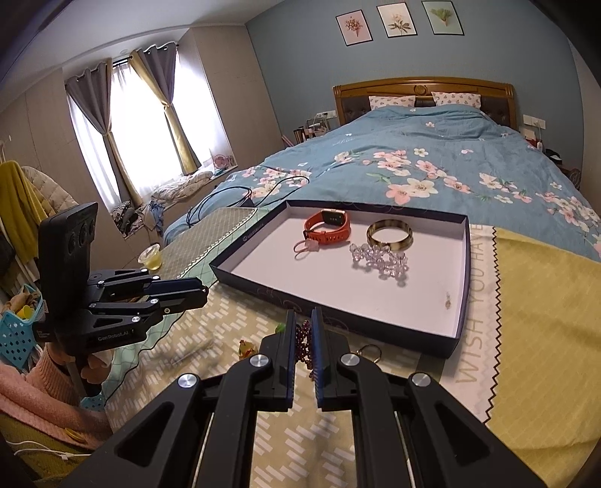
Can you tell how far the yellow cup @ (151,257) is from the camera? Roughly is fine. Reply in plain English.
I'd estimate 39 centimeters.
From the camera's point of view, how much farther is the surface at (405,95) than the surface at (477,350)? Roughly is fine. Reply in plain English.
Looks like 138 centimeters.
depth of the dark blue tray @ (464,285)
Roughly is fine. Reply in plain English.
18 centimeters from the camera.
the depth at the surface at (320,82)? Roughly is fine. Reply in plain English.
Somewhere near 197 centimeters.
